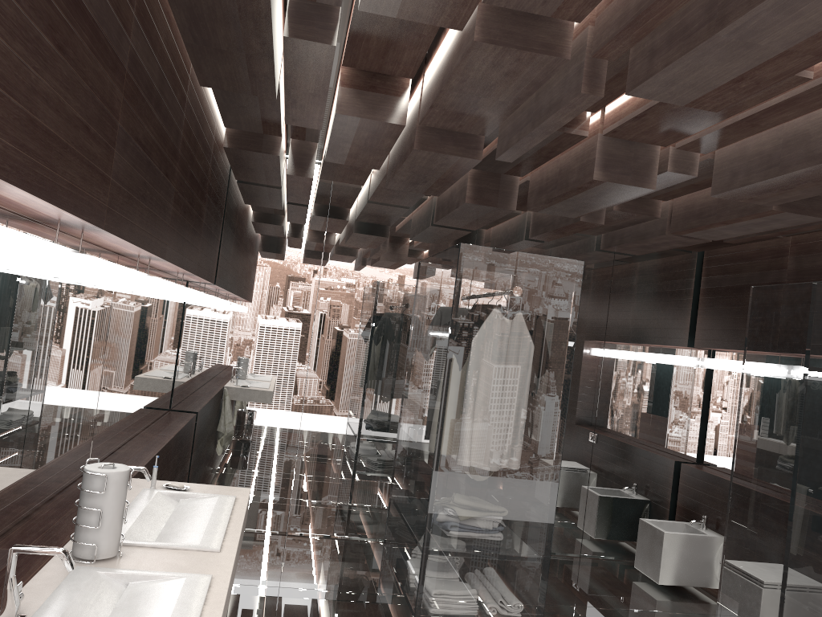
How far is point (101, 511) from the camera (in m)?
1.962
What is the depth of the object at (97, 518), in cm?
202.5
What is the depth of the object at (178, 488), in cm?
287.0
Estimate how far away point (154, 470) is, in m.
2.819
